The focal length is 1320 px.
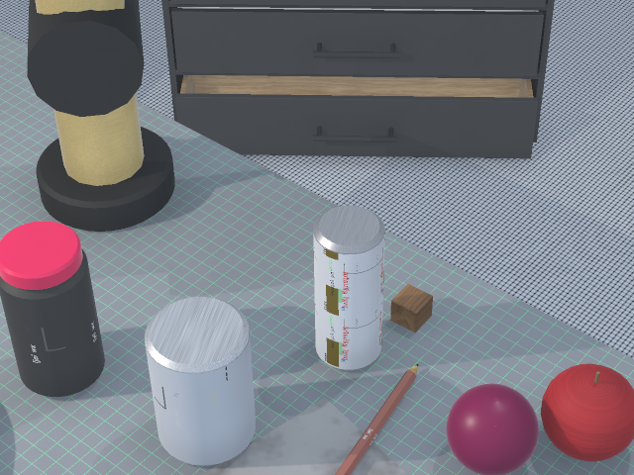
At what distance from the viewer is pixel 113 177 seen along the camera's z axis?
115.9cm

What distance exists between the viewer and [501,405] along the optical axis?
0.928m

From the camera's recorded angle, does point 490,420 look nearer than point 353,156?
Yes

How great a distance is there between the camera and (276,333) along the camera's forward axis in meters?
1.074

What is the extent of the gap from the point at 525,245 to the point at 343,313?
47.72 inches

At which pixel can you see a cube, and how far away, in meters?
(411, 308), 1.059 meters

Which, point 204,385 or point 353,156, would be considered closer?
point 204,385

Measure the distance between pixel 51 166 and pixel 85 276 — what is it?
0.796ft

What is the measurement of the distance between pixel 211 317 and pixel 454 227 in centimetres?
130.3

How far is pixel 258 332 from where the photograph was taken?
1075mm

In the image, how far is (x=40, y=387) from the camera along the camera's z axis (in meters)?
1.014

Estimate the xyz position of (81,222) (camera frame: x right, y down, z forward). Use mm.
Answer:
(-207, -14, 1159)

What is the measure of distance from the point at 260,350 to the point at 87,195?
0.221 meters

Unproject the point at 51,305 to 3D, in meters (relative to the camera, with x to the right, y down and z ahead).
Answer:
(-0.193, 0.049, 0.953)

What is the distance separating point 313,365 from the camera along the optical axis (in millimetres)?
1047

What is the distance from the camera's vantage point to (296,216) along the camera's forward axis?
118.2 cm

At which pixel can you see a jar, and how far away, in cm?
(51, 309), 95.6 cm

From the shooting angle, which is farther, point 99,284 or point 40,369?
point 99,284

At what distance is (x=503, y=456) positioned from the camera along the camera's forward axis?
925 mm
